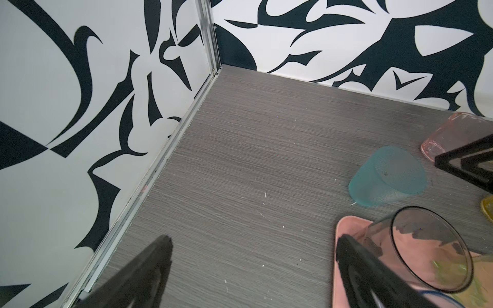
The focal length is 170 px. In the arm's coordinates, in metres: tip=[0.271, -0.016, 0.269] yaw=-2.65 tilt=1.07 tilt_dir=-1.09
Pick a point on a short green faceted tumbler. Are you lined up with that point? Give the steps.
Short green faceted tumbler: pixel (391, 176)
Going straight down, the gripper lands at: (250, 265)
Error right in the picture ≈ 0.223 m
Error up in the picture ≈ 0.103 m
Picture right, in the arm's axes = (cos(yaw), sin(yaw)) = (cos(-2.65), sin(-2.65)) = (-0.882, -0.472)
Picture up, in the arm's axes = (-sin(yaw), cos(yaw)) = (0.472, -0.882)
Move = error right × picture right + error up × picture up = 0.223 × (-0.882, -0.472) + 0.103 × (0.472, -0.882) = (-0.148, -0.196) m
Goal = tip + move = (0.271, -0.016) + (-0.148, -0.196) = (0.123, -0.212) m
Length of the move = √((-0.148)² + (-0.196)²) = 0.246 m
Lined up (within 0.02 m)? 0.246 ≥ 0.02, so no
